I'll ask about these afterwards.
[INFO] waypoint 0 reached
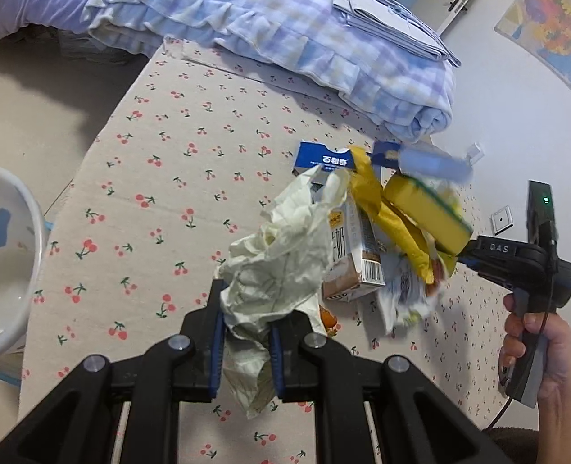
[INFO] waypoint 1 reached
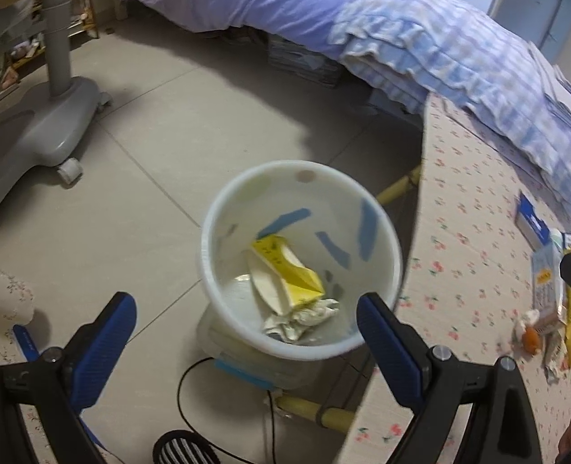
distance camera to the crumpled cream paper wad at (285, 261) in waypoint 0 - 0.088 meters
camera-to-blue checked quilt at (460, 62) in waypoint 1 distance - 0.362 meters
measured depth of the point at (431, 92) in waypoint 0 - 0.363 meters
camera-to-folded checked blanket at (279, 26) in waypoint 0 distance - 0.322 meters
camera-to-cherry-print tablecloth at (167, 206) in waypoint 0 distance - 0.219 meters
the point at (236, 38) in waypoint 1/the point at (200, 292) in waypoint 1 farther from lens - the point at (236, 38) in waypoint 1
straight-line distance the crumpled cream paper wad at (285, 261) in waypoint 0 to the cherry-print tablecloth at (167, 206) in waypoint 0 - 0.167 meters
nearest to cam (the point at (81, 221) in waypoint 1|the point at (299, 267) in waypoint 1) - the point at (299, 267) in waypoint 1
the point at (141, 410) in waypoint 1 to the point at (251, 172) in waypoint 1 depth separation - 0.115 meters
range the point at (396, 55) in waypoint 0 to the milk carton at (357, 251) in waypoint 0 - 0.348 meters
